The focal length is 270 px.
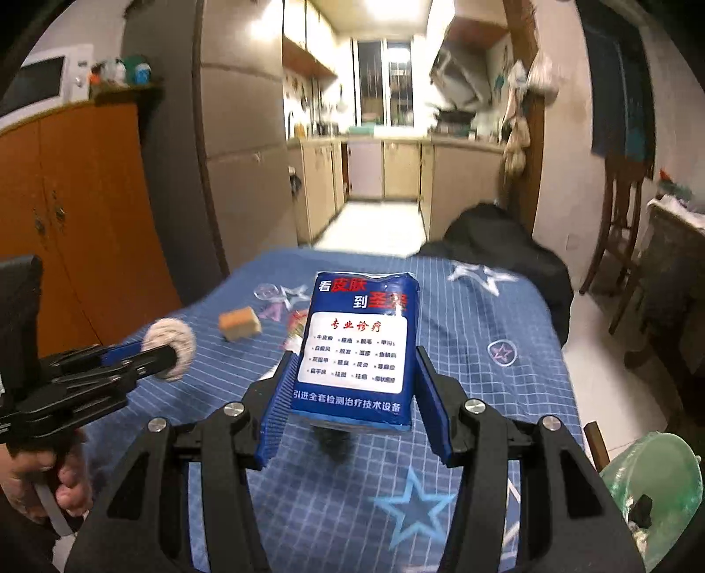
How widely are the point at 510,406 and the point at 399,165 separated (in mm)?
2918

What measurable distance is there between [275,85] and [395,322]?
1275 millimetres

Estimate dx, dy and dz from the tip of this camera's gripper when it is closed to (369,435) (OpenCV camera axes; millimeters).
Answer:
(12, 95, 93)

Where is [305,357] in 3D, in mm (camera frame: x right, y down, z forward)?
(-20, 26, 103)

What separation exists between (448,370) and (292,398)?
0.231m

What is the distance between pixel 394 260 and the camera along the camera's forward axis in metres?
0.510

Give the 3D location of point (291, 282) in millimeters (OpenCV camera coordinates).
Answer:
(-111, -16, 461)

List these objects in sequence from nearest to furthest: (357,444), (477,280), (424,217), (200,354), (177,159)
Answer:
(357,444), (200,354), (477,280), (177,159), (424,217)

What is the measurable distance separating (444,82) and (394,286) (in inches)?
116.07

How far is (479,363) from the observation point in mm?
282

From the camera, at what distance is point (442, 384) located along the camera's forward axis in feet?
0.280

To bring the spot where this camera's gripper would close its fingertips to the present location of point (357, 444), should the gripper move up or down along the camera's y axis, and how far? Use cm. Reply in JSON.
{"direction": "down", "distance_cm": 10.1}

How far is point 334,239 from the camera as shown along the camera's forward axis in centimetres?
206.1

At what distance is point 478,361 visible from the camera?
0.939 ft

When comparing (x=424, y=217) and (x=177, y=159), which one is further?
(x=424, y=217)

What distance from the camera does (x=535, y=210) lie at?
44.59 inches

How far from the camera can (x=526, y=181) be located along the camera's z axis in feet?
3.731

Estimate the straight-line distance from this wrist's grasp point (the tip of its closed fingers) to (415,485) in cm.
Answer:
14.1

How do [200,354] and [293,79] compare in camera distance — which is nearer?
[200,354]

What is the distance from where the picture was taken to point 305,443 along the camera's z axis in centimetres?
21.7

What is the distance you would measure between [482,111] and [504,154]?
32.19 inches

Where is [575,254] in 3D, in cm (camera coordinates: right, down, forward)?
(130.2, -21.8, 119.3)

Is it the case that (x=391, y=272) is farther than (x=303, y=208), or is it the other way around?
(x=303, y=208)

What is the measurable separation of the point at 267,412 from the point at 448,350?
27.6 centimetres

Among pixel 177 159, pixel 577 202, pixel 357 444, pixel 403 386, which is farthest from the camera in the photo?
pixel 577 202

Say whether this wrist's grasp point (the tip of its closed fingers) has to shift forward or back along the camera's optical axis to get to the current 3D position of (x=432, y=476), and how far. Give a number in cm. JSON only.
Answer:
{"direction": "forward", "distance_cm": 5.3}

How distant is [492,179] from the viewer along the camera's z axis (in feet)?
4.422
